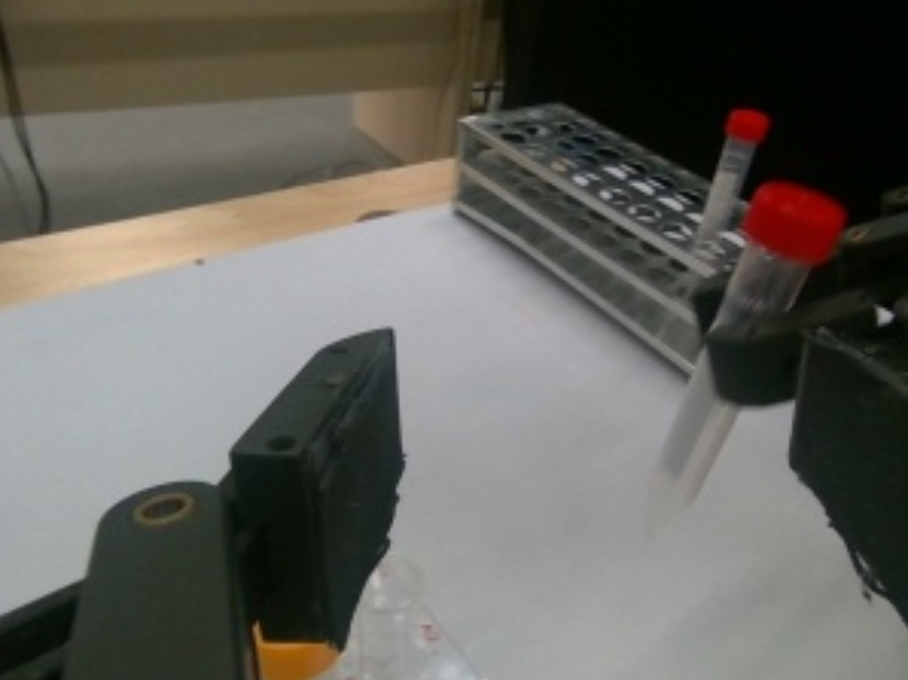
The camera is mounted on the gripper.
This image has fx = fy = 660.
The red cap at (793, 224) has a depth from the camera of 15 cm.
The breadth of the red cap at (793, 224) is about 2 cm.
